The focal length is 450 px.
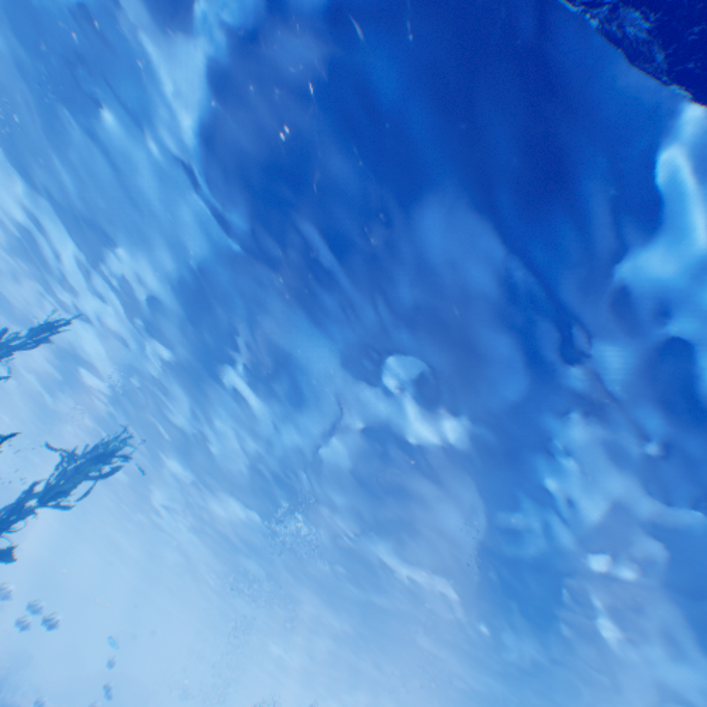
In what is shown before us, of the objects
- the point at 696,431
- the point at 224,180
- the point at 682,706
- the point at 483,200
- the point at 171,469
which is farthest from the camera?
the point at 171,469

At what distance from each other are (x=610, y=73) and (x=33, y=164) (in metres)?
15.8

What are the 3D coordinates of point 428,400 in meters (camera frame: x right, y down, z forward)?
(1.91, 1.25, 11.91)

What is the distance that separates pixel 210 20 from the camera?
8.77 metres

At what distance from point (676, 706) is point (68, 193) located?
2505 centimetres

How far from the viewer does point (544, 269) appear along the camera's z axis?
8.69 meters

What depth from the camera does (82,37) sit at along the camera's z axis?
407 inches

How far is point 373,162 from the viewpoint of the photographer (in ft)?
29.4

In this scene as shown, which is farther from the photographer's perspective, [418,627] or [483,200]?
[418,627]

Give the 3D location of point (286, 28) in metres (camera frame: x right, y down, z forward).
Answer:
(-1.24, -5.85, 8.25)

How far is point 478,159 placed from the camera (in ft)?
26.6

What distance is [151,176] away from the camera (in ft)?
38.9

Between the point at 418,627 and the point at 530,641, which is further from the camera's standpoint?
the point at 418,627

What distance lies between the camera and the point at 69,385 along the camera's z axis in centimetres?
2379

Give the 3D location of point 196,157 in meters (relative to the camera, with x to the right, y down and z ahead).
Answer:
(-3.85, -4.76, 10.81)

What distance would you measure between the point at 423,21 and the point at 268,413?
11998 mm

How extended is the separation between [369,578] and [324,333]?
1293cm

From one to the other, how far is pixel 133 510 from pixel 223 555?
950 centimetres

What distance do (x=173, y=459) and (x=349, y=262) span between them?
17.2 m

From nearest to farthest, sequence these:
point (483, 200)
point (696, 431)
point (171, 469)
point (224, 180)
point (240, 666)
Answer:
1. point (483, 200)
2. point (696, 431)
3. point (224, 180)
4. point (171, 469)
5. point (240, 666)

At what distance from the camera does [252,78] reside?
906 cm

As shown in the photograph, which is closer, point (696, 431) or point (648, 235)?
point (648, 235)

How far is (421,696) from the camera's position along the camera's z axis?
25293mm
